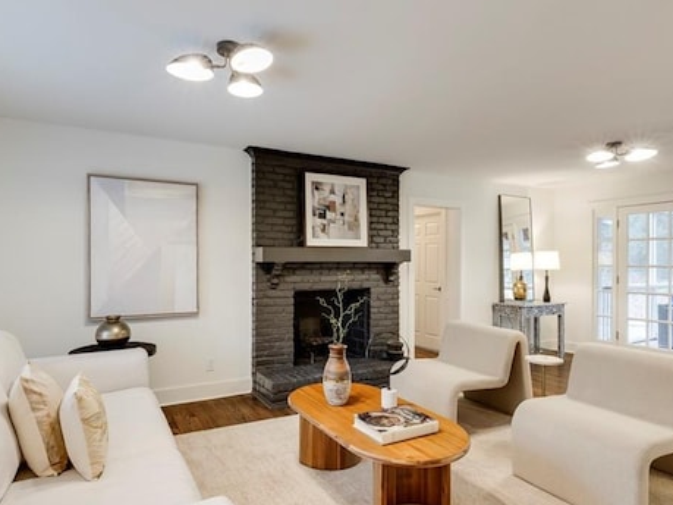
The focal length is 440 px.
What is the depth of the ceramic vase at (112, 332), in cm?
307.6
